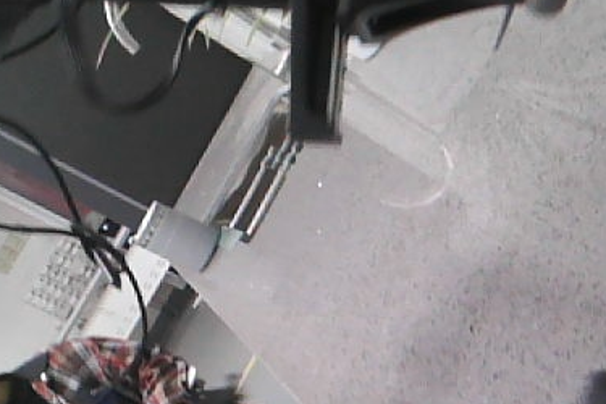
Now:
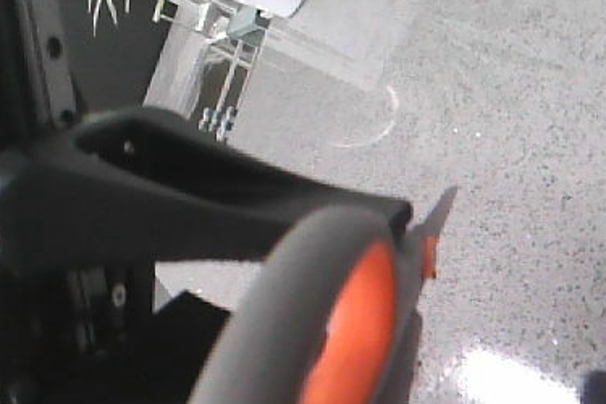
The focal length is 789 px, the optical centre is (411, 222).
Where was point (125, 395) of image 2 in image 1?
moved
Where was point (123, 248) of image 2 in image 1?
moved
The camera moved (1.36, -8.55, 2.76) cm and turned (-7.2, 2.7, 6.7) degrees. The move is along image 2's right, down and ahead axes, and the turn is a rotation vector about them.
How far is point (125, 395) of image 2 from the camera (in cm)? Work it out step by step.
Match in image 1: it moved, so can't triangulate
Depth ≈ 18.1 cm
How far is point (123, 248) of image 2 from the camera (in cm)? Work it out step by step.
Match in image 1: it moved, so can't triangulate
Depth ≈ 16.6 cm
